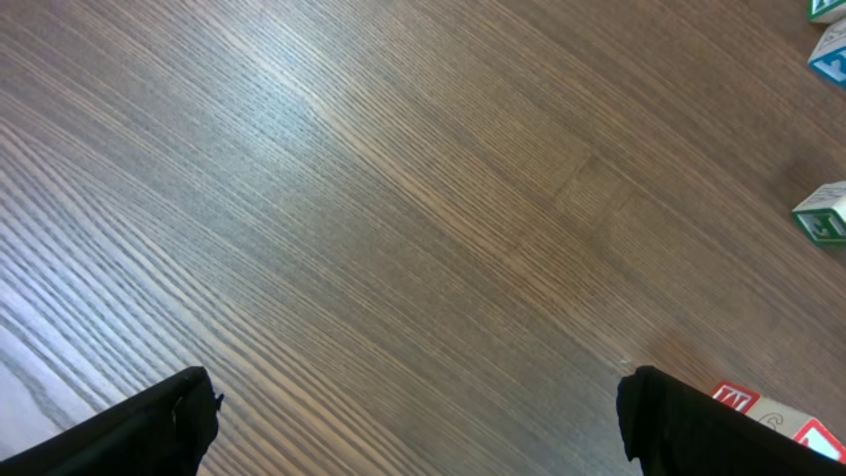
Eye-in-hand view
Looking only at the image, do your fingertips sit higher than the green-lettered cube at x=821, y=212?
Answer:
No.
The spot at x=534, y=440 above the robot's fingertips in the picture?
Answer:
No.
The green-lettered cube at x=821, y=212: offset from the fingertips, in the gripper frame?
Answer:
Shift 0.253 metres right, 0.032 metres down and 0.181 metres forward.
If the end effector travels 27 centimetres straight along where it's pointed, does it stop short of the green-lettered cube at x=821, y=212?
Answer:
No
